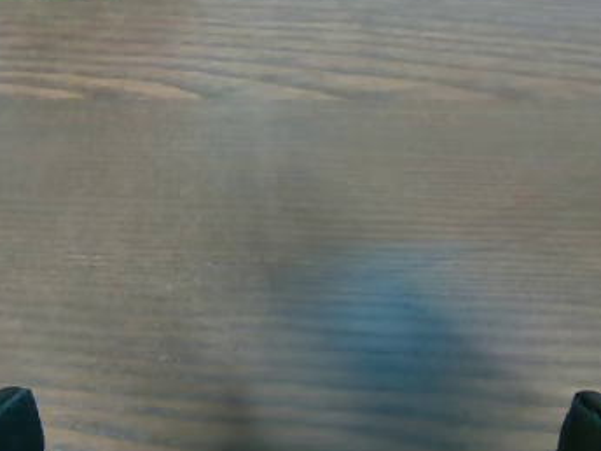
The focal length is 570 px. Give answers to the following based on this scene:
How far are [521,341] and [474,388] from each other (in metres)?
0.029

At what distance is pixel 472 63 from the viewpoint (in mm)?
324

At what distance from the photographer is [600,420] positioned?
0.085 m

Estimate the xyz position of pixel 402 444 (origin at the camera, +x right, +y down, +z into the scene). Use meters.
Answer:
(0.036, 0.077, 0.201)

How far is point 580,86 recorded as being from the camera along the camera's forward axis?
0.315 meters

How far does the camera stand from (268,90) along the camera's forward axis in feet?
1.003

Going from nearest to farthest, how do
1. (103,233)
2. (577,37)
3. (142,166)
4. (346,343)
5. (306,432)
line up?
(306,432) → (346,343) → (103,233) → (142,166) → (577,37)

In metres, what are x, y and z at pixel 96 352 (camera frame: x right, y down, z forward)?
(-0.078, 0.048, 0.216)

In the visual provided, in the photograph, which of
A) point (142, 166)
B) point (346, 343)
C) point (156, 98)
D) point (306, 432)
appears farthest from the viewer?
point (156, 98)

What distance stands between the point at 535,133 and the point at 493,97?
3.2 centimetres

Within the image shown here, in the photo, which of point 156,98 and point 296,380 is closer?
point 296,380

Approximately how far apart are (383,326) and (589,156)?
5.74 inches

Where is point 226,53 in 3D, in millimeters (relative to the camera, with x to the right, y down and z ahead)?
(-43, -98, 323)

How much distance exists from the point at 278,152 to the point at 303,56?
7.7cm

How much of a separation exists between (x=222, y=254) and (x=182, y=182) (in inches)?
1.79

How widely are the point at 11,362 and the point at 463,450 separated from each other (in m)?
0.169

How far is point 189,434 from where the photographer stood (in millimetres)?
200

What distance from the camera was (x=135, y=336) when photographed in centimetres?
22.1

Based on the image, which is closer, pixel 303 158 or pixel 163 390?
pixel 163 390

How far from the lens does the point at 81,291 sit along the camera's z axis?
0.231 meters

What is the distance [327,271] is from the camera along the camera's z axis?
9.47 inches

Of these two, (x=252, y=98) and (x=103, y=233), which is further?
(x=252, y=98)

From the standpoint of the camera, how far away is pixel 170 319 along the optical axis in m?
0.225
